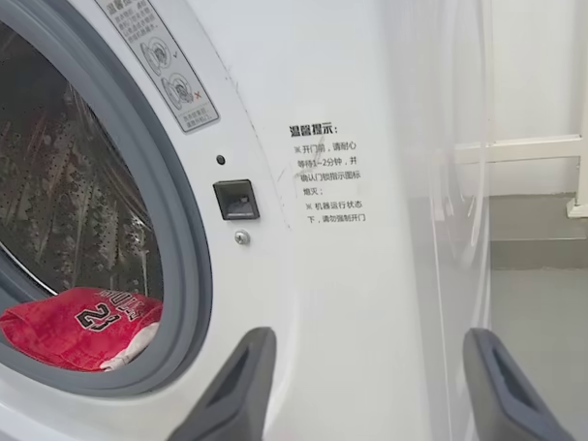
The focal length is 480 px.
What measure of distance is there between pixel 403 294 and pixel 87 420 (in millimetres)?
353

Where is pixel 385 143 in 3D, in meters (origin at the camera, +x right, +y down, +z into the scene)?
(0.039, -0.032, 0.201)

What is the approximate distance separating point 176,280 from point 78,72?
0.127 m

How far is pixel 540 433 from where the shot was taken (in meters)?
0.063

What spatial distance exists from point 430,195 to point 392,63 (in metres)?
0.075

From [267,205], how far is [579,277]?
850 mm

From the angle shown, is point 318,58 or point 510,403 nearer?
point 510,403

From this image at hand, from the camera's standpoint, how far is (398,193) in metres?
0.209

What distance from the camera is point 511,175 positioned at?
0.989 metres

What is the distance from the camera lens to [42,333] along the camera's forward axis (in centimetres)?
45.8

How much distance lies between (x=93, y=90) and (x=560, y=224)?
3.037ft

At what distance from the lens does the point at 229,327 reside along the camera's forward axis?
31.4 cm

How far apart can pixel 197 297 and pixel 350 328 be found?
0.363 ft

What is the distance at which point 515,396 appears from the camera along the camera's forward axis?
0.076m

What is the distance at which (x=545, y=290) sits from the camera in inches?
34.05

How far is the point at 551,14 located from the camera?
0.814 metres

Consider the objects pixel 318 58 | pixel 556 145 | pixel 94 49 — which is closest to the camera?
pixel 318 58

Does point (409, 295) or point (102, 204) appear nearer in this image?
point (409, 295)

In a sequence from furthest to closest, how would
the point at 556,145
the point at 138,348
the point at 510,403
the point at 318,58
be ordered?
the point at 556,145 → the point at 138,348 → the point at 318,58 → the point at 510,403

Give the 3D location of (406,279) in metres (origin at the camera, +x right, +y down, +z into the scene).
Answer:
(0.055, 0.029, 0.225)

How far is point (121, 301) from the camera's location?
1.654ft

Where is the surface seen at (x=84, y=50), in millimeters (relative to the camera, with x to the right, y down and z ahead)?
(-106, -86, 264)

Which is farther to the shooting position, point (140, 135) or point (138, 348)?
point (138, 348)
